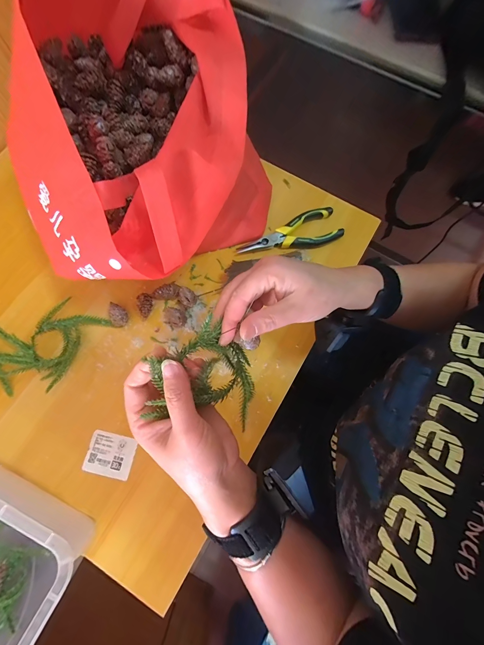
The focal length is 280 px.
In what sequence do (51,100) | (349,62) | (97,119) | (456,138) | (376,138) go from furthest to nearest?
(376,138), (456,138), (349,62), (97,119), (51,100)

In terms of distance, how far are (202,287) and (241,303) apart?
19.7 centimetres

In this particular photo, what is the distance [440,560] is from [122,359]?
36.6 centimetres

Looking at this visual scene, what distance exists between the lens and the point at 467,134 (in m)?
0.54

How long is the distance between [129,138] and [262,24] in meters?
0.39

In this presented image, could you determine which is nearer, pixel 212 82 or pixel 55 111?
pixel 55 111

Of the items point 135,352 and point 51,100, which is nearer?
point 51,100

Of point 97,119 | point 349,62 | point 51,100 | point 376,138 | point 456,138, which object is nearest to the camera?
point 51,100

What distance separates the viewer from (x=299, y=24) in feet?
1.57

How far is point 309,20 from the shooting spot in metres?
0.48

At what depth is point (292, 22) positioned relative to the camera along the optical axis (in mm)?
481

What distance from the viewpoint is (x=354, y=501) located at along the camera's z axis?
0.701 feet

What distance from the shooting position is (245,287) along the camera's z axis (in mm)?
225

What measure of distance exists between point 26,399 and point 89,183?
0.29 metres

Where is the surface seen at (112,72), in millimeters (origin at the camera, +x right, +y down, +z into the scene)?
(-168, -326, 363)

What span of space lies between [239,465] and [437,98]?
62.5 cm

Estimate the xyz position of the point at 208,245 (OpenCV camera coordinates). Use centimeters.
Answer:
(-4.8, -11.0, 39.7)

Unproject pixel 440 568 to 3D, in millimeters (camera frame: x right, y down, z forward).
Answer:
(114, 142, 161)

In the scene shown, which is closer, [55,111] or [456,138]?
[55,111]

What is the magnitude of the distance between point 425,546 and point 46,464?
0.39m

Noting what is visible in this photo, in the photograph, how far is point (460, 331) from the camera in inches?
8.58

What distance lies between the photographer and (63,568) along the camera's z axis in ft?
0.67

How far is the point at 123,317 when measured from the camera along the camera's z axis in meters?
0.38
